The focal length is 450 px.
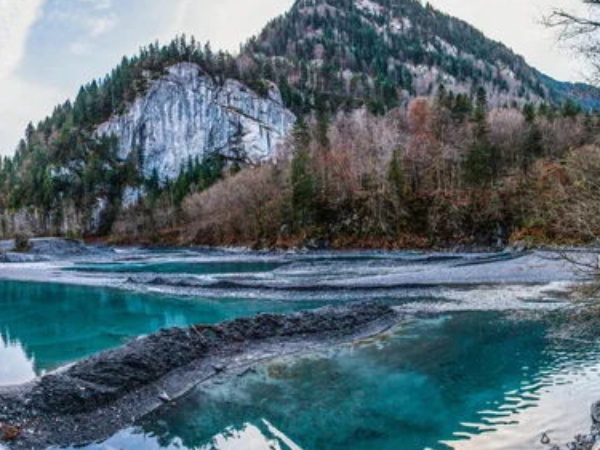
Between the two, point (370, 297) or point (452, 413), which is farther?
point (370, 297)

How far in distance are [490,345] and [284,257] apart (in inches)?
1639

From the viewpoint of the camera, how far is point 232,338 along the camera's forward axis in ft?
53.7

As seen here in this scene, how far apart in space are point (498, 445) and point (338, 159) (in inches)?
2462

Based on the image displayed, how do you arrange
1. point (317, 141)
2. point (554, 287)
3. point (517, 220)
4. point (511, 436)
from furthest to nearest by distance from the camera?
point (317, 141) > point (517, 220) > point (554, 287) > point (511, 436)

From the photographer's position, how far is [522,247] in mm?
44388

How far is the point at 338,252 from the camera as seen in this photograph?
5647 centimetres

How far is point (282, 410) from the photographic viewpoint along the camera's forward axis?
10.8m

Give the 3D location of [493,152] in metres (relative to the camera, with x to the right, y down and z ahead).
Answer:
(25.90, -9.62, 60.42)

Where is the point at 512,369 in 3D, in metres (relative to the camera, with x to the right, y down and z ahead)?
(6.13, 4.15, 12.94)

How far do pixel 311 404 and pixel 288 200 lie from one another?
184 feet

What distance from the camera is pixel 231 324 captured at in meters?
17.3

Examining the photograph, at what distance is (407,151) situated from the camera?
66.5 meters

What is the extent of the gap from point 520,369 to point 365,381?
4520 millimetres

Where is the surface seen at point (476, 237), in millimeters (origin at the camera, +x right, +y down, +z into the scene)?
(20075, 1458, 51422)

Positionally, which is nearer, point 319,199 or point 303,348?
point 303,348

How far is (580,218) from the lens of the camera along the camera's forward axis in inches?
196

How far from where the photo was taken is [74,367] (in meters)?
13.0

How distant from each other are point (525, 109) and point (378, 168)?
76.1ft

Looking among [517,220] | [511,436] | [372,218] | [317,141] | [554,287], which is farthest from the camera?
[317,141]

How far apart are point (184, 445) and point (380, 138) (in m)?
65.0

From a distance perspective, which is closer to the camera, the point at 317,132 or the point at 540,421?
the point at 540,421

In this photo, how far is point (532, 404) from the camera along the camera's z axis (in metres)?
10.3
